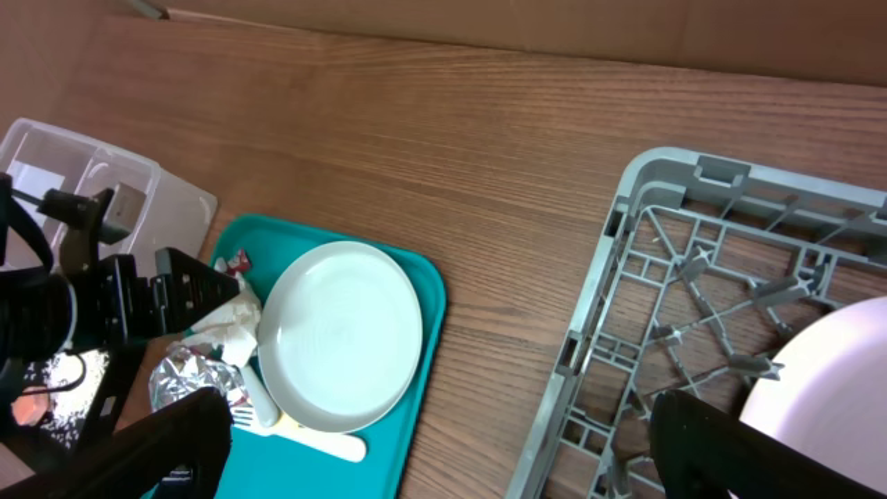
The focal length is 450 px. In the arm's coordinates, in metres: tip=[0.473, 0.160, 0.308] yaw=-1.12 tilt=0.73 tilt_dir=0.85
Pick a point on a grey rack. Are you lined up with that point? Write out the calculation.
Grey rack: at (740, 250)
Where the gripper would land if it went straight down: (548, 375)
Gap right in the image ~ 0.143 m
Gap up in the image ~ 0.094 m
Image right, in the arm's axes = (cos(yaw), sin(yaw)) = (cos(-1.12), sin(-1.12)) = (0.436, -0.900)
Image up, in the arm's axes = (-sin(yaw), cos(yaw)) = (0.900, 0.436)
Move = gap right * image right + gap up * image up = 0.143 * (0.436, -0.900) + 0.094 * (0.900, 0.436) = (0.147, -0.088) m
New position = tip + move = (0.473, 0.160) + (0.147, -0.088) = (0.620, 0.072) m
Distance to move = sqrt(0.147**2 + (-0.088)**2) = 0.171 m
Lined up (within 0.02 m)? 0.171 >= 0.02, so no
